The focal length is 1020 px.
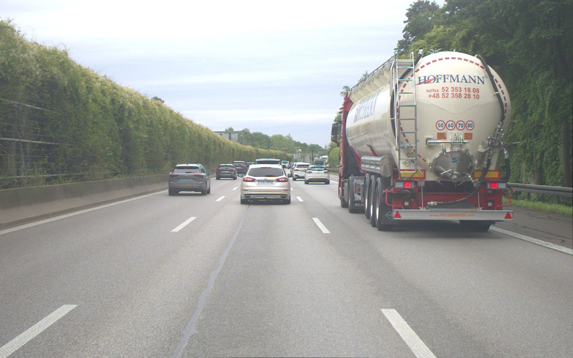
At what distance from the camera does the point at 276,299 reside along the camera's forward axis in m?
11.4

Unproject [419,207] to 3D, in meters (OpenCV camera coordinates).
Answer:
(2.62, 0.62, 19.88)

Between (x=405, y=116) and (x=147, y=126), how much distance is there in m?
31.5

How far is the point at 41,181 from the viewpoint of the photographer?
27.9 meters

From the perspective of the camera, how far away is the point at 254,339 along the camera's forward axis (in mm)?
8771

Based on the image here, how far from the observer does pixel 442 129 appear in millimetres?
19317

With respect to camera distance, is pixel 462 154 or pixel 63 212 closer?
pixel 462 154

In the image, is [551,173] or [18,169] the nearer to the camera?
[18,169]

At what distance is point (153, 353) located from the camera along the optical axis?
26.6 ft

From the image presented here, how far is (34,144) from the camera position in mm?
29544

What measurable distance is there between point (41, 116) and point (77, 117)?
3.24 metres

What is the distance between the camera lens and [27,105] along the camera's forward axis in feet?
95.6

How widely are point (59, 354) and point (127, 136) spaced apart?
3605cm

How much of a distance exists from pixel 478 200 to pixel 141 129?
2828 cm

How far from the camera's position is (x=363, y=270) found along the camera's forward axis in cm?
1440

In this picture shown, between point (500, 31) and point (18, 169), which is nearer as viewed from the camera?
point (18, 169)

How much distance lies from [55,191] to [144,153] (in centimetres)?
2032

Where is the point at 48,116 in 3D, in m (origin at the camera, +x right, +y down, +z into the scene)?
(-7.07, -1.75, 30.65)

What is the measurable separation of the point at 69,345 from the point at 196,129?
230ft

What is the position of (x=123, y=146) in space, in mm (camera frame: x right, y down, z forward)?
(-6878, -1227, 43682)

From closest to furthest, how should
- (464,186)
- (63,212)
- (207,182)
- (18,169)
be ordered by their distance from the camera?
(464,186), (18,169), (63,212), (207,182)

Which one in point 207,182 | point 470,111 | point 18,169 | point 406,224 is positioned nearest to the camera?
point 470,111

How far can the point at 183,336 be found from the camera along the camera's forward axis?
29.3 ft
